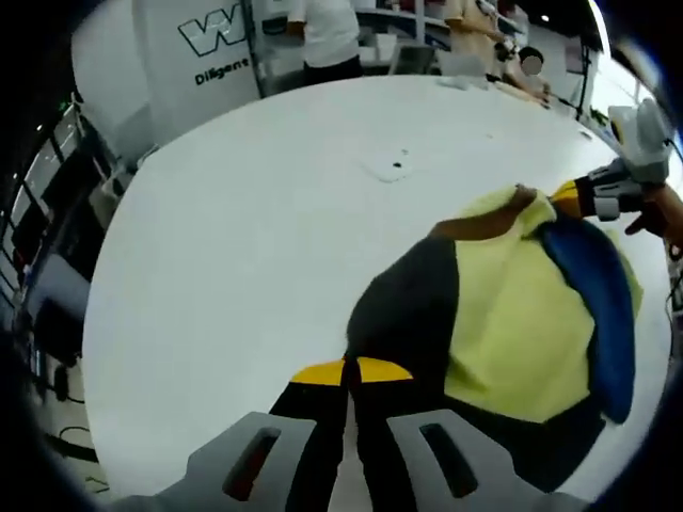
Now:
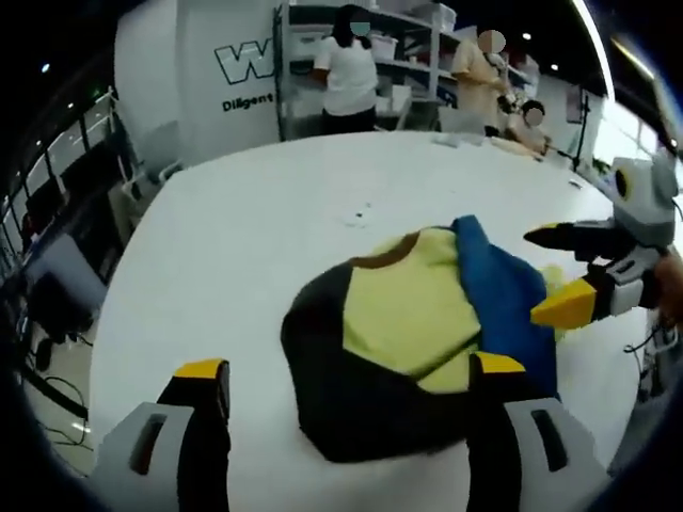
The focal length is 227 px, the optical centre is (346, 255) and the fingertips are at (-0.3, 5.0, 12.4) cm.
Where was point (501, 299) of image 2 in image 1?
[602, 283]
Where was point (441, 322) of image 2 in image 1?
[556, 316]
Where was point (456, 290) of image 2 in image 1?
[553, 270]
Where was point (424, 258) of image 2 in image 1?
[522, 228]
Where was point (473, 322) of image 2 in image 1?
[586, 315]
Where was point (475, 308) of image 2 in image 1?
[582, 296]
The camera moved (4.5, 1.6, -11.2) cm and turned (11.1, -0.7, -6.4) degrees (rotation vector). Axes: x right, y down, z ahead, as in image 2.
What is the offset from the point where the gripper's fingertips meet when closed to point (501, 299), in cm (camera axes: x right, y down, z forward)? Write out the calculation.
Same point in image 1: (602, 283)
Lens distortion: too large to triangulate
Depth by eye ≈ 19.8 cm
Right of the camera ≈ 16.5 cm
Down from the camera ≈ 4.6 cm
From the fingertips = (right, down, depth) - fingertips = (16.5, 4.6, 19.8) - (-0.3, 5.0, 12.4) = (16.8, -0.4, 7.4) cm
Is that point where the fingertips would close? no
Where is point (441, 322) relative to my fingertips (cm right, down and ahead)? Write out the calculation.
Same point in image 1: (556, 316)
Lens distortion: too large to triangulate
Depth by eye ≈ 19.9 cm
Right of the camera ≈ 9.2 cm
Down from the camera ≈ 6.5 cm
From the fingertips = (right, down, depth) - fingertips = (9.2, 6.5, 19.9) - (-0.3, 5.0, 12.4) = (9.5, 1.5, 7.5) cm
Is that point where the fingertips would close? no
